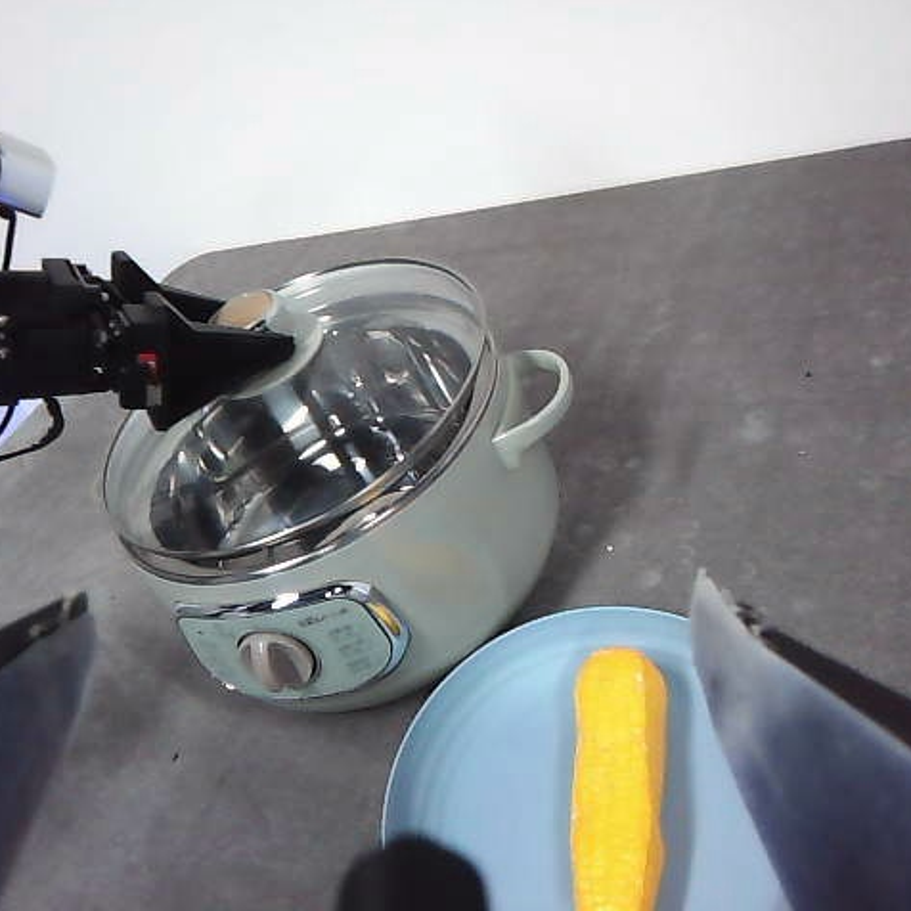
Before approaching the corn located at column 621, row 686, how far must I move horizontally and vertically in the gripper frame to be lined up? 10.1 centimeters to the right; 17.1 centimeters down
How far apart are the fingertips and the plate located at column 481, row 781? 32.5 centimeters
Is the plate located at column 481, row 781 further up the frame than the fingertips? no
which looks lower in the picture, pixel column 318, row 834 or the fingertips pixel column 318, row 834
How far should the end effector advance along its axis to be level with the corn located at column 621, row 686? 21.3 centimeters
